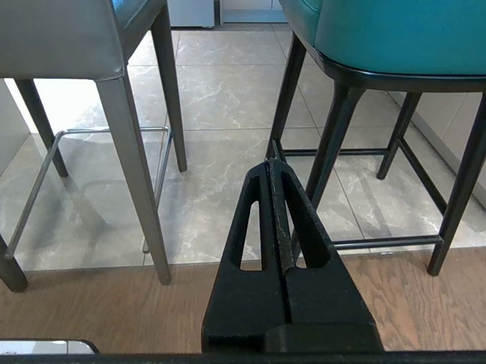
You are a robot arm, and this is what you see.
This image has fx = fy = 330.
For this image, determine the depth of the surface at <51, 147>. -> Looks like 37.7 in.
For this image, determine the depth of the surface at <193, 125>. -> Looks like 52.3 in.
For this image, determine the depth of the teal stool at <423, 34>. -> Looks like 15.8 in.
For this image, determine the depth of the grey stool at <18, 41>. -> Looks like 16.4 in.
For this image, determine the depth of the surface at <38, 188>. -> Looks like 33.7 in.
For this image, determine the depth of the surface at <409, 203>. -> Looks like 41.2 in.
